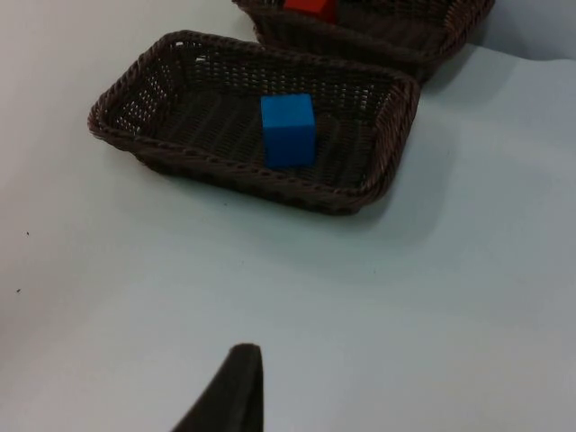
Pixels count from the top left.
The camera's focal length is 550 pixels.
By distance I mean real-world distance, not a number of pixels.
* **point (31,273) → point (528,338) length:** 412 millimeters.
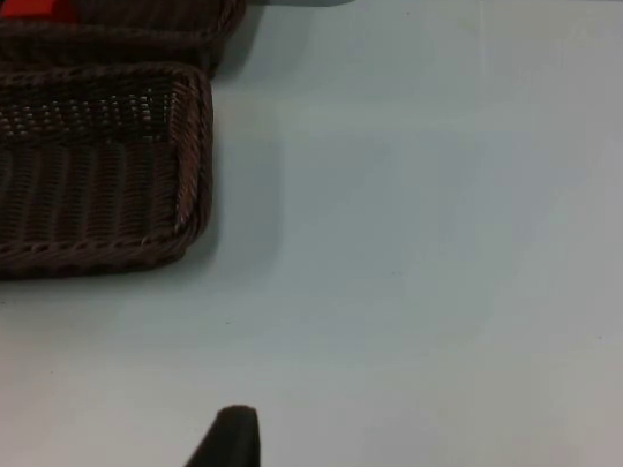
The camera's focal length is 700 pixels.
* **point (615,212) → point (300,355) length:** 260 millimeters.
